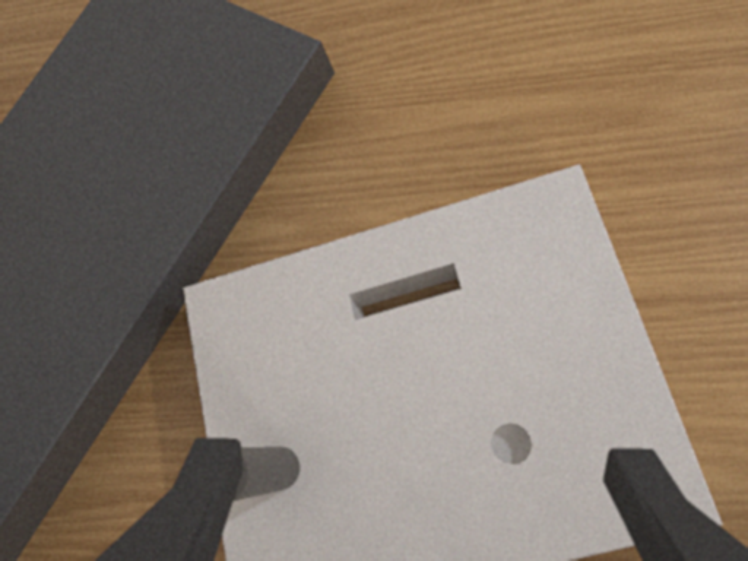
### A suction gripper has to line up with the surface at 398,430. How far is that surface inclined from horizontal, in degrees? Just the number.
0

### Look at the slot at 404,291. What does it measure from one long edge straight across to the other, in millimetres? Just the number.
9

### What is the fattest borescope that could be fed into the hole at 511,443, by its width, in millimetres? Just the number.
12

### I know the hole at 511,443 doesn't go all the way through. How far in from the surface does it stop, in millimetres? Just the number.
6

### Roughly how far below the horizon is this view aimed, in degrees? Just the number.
71

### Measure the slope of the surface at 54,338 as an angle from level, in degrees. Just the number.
0

